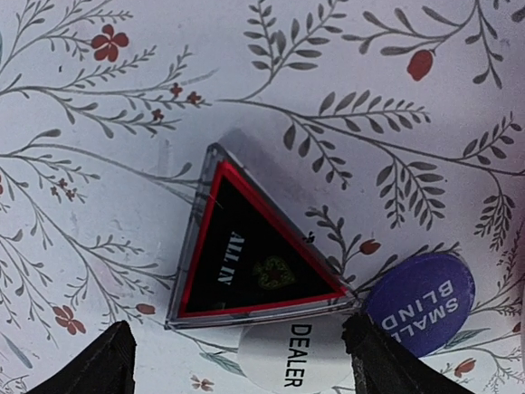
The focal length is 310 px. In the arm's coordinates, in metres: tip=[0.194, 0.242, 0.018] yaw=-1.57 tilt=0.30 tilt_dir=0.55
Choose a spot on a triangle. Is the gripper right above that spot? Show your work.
Triangle: at (252, 265)
Going straight down, the gripper lands at: (244, 322)
Error right in the picture ≈ 0.003 m
Error up in the picture ≈ 0.025 m
Picture right, in the arm's axes = (cos(yaw), sin(yaw)) = (cos(-1.57), sin(-1.57)) = (0.001, -1.000)
Picture up, in the arm's axes = (-sin(yaw), cos(yaw)) = (1.000, 0.001)
Move = error right × picture right + error up × picture up = 0.003 × (0.001, -1.000) + 0.025 × (1.000, 0.001) = (0.025, -0.003) m
Goal = tip + move = (0.194, 0.242) + (0.025, -0.003) = (0.219, 0.239) m
Distance to move = √(0.025² + (-0.003)²) = 0.025 m
Lined up (within 0.02 m)? 0.025 ≥ 0.02, so no
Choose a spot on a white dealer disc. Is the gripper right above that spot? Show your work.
White dealer disc: at (291, 358)
Going straight down, the gripper lands at: (244, 322)
Error right in the picture ≈ 0.017 m
Error up in the picture ≈ -0.018 m
Picture right, in the arm's axes = (cos(yaw), sin(yaw)) = (cos(-1.57), sin(-1.57)) = (0.001, -1.000)
Picture up, in the arm's axes = (-sin(yaw), cos(yaw)) = (1.000, 0.001)
Move = error right × picture right + error up × picture up = 0.017 × (0.001, -1.000) + (-0.018) × (1.000, 0.001) = (-0.018, -0.017) m
Goal = tip + move = (0.194, 0.242) + (-0.018, -0.017) = (0.176, 0.225) m
Distance to move = √((-0.018)² + (-0.017)²) = 0.025 m
Lined up (within 0.02 m)? 0.025 ≥ 0.02, so no
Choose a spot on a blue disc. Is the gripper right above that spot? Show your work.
Blue disc: at (421, 303)
Going straight down, the gripper lands at: (244, 322)
Error right in the picture ≈ 0.063 m
Error up in the picture ≈ 0.008 m
Picture right, in the arm's axes = (cos(yaw), sin(yaw)) = (cos(-1.57), sin(-1.57)) = (0.001, -1.000)
Picture up, in the arm's axes = (-sin(yaw), cos(yaw)) = (1.000, 0.001)
Move = error right × picture right + error up × picture up = 0.063 × (0.001, -1.000) + 0.008 × (1.000, 0.001) = (0.008, -0.063) m
Goal = tip + move = (0.194, 0.242) + (0.008, -0.063) = (0.202, 0.179) m
Distance to move = √(0.008² + (-0.063)²) = 0.064 m
Lined up (within 0.02 m)? 0.064 ≥ 0.02, so no
